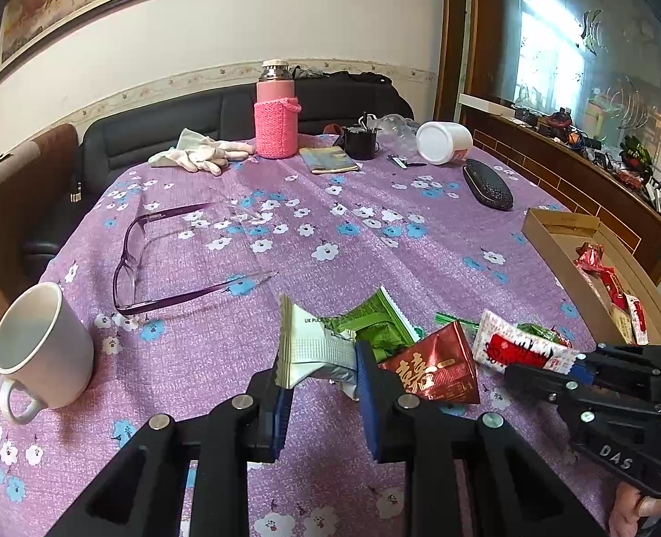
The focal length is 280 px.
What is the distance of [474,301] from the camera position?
0.735ft

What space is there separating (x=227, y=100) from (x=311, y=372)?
143.1 centimetres

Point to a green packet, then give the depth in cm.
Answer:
(378, 324), 17.4 cm

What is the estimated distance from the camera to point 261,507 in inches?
4.13

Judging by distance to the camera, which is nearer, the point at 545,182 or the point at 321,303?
the point at 321,303

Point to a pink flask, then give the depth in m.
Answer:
[276,119], 0.430 m

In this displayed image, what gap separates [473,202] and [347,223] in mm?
218

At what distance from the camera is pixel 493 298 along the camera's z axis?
0.228 m

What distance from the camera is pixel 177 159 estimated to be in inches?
17.02

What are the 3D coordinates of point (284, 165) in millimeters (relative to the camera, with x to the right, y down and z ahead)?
(-77, -175, 447)

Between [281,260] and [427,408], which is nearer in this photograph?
[427,408]

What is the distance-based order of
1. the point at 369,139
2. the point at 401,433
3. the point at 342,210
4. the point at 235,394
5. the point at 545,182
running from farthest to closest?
the point at 545,182, the point at 369,139, the point at 342,210, the point at 235,394, the point at 401,433

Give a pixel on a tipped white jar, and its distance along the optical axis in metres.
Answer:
(441, 142), 0.458 metres

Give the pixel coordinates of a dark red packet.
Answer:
(437,373)

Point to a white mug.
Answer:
[42, 346]

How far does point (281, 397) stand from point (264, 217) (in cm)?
26.1

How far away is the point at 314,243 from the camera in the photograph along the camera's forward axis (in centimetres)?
27.7

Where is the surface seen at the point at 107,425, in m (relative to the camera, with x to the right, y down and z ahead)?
(-0.147, 0.103, 0.117)

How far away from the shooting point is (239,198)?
35.4 centimetres

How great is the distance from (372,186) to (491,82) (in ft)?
4.662

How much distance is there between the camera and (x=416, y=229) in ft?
0.982

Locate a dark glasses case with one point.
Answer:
(487,185)

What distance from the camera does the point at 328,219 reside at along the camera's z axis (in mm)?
310
